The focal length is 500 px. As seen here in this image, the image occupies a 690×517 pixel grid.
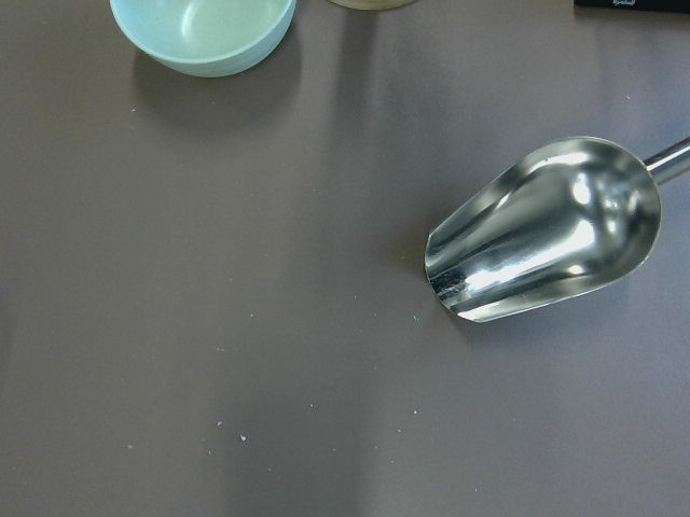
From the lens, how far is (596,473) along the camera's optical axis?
323 mm

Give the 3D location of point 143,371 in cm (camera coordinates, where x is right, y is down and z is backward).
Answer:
(-14.4, 8.1, -35.4)

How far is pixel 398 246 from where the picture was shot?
1.173 ft

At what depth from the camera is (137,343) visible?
1.174ft

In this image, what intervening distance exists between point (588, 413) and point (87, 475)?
1.125 ft

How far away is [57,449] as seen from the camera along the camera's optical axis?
1.143 ft

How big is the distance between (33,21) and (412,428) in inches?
17.32

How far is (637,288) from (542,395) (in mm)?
99

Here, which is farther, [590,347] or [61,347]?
[61,347]

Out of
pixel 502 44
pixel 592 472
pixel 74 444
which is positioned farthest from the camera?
pixel 502 44

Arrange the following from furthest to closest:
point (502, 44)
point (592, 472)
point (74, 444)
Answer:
point (502, 44)
point (74, 444)
point (592, 472)

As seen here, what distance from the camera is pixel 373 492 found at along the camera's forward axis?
1.084 feet

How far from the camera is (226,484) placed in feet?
1.11

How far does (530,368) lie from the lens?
13.27 inches

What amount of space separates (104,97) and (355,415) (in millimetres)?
311

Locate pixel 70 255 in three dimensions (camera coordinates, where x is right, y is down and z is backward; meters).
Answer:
(-0.206, -0.001, -0.372)

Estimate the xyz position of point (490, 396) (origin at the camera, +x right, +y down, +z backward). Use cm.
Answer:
(9.7, 9.4, -33.6)

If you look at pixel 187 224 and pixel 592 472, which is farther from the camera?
pixel 187 224

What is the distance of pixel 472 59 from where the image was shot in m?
0.38

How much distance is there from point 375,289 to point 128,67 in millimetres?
264

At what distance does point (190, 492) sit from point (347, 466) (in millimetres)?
109

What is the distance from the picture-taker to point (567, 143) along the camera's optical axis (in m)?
0.33

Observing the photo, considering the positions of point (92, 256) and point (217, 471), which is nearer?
point (217, 471)
